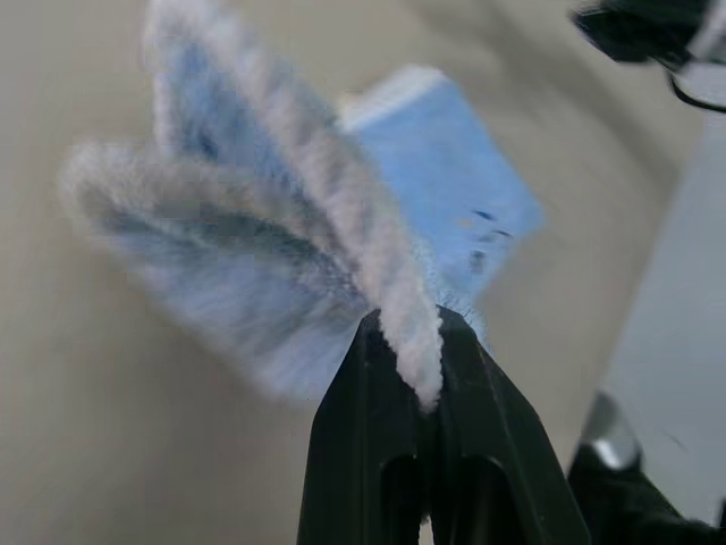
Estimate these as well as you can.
Q1. Which sits in front relative to the camera, the spot at x=447, y=436 or the spot at x=471, y=266?
A1. spot at x=447, y=436

Q2. Which sits in front relative to the camera, the spot at x=327, y=475 or the spot at x=618, y=41?
A2. spot at x=327, y=475

Q3. Which sits in front relative to the camera, the spot at x=378, y=375 or the spot at x=487, y=191?
A3. spot at x=378, y=375

Q4. At what distance from the camera does the spot at x=373, y=384 appear, in centimetres? Number only.
A4. 6

Q5. Let me check the distance from the spot at x=618, y=41 to the spot at x=373, y=384. (in centimetres) Number only.
A5. 30

